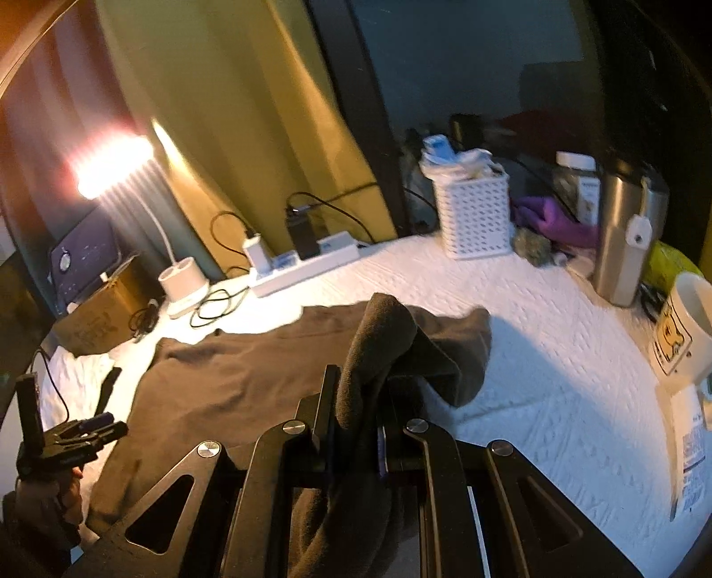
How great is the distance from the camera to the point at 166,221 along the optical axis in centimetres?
41.3

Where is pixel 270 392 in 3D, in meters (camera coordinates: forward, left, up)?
(0.257, 0.085, -0.089)

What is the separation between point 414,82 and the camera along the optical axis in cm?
33.4

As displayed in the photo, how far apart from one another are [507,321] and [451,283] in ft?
0.311

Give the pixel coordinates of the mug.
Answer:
(685,329)

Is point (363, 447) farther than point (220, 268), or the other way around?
point (220, 268)

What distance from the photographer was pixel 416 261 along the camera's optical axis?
0.397 m

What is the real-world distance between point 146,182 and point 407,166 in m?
0.455

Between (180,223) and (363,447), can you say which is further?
(180,223)

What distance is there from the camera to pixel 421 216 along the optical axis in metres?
0.433

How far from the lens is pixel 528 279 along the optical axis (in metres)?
0.296

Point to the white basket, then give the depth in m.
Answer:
(474, 218), 0.326 m

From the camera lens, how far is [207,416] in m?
0.249

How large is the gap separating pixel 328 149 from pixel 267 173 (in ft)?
0.373

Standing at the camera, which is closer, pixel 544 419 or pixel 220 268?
pixel 544 419

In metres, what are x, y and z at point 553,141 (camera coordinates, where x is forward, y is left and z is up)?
(0.325, -0.351, 0.288)

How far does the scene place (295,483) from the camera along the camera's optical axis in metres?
0.064

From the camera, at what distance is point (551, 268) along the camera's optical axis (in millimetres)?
295
